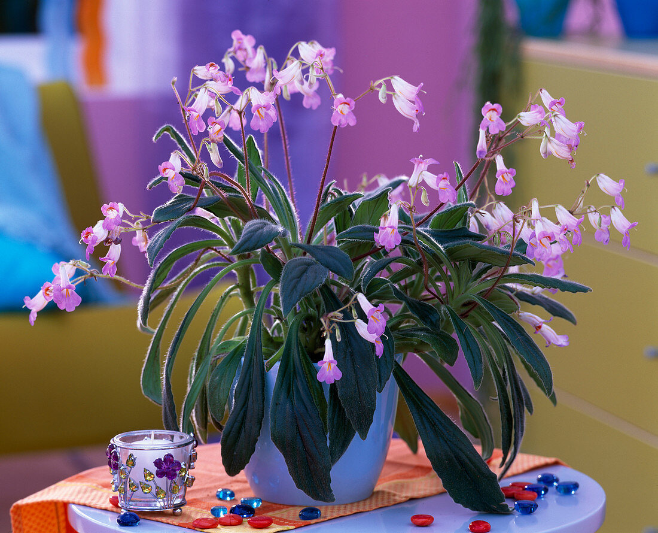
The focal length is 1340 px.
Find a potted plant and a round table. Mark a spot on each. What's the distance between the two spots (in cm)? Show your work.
Potted plant: pixel (348, 279), depth ≈ 98.4 cm
Round table: pixel (439, 505), depth ≈ 106.4 cm
Offset across the image ≈ 19.4 cm
Depth offset = 106.4 - 98.4 = 8.0 cm
Distance = √(offset across the image² + depth offset²) = √(19.4² + 8.0²) = 21.0 cm
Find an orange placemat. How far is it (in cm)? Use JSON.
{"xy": [212, 478], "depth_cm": 113.2}
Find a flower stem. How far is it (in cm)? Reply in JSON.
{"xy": [320, 188], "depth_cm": 102.1}
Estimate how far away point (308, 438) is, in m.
0.975
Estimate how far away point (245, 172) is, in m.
1.073
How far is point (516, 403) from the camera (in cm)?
105.5
